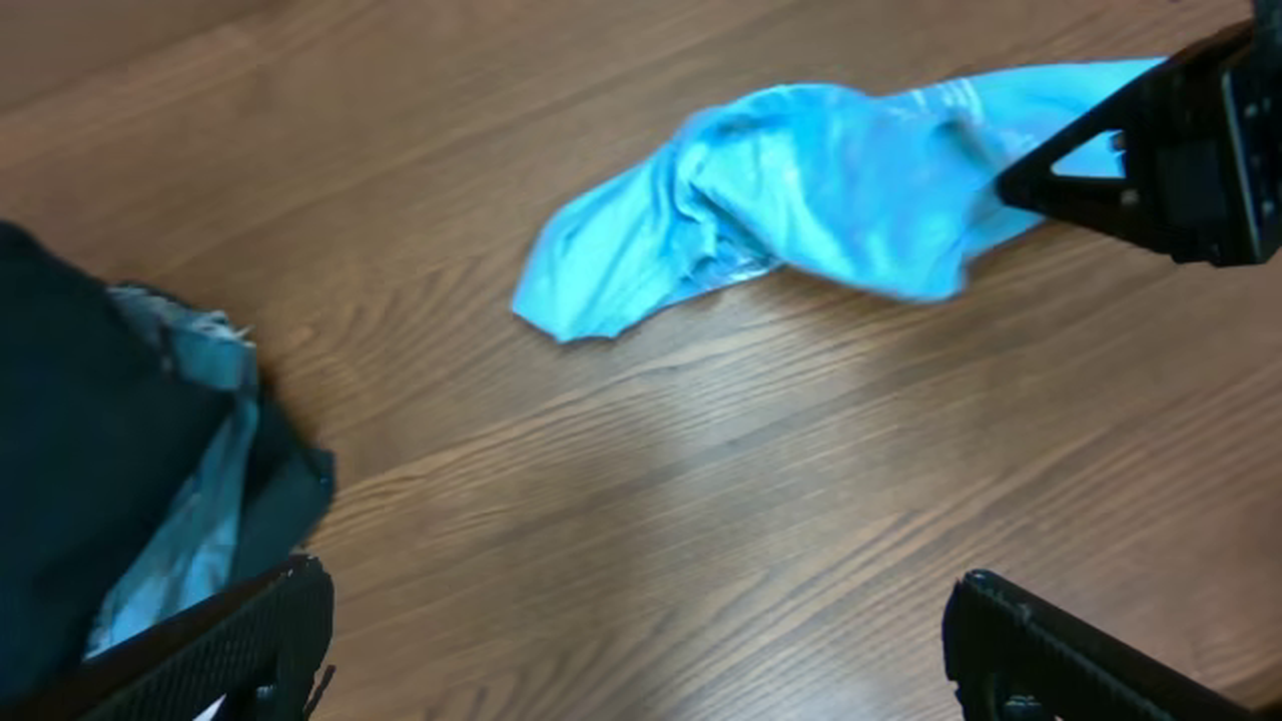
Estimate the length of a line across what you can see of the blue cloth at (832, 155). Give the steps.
Actual size ≈ 12.5 cm
Edges: (825, 86), (846, 283)
Apparent size = √((846 - 825)² + (283 - 86)²) = 198 px
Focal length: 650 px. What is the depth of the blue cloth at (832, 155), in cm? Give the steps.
Depth = focal length · actual size / apparent size = 650 · 12.5 / 198 = 41.0 cm
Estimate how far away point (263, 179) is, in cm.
48.9
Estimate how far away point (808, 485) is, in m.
0.453
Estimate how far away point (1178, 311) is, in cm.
45.9
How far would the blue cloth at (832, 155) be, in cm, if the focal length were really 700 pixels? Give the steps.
Depth = focal length · actual size / apparent size = 700 · 12.5 / 198 = 44.2 cm
